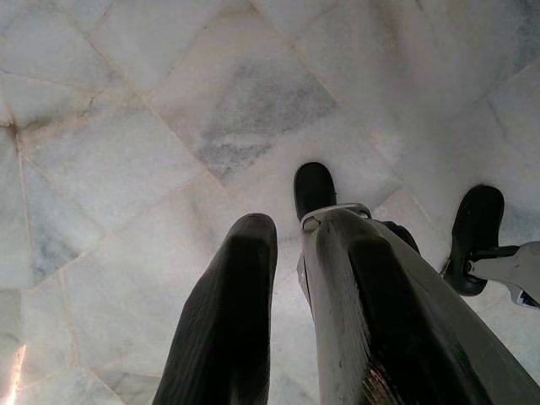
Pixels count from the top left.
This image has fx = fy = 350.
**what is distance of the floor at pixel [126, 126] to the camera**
25.3 inches.

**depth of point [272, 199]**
25.4 inches.

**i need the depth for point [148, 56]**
24.5 inches.

